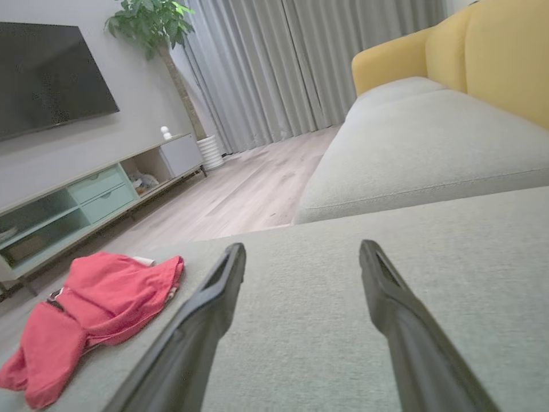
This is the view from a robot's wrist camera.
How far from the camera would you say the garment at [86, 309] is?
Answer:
0.3 meters
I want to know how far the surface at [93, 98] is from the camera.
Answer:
2.5 meters
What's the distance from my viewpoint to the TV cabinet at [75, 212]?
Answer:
2.0 meters
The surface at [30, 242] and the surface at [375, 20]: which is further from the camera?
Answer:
the surface at [375, 20]
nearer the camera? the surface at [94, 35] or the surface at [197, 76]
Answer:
the surface at [94, 35]
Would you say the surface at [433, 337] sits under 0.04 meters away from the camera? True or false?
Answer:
false
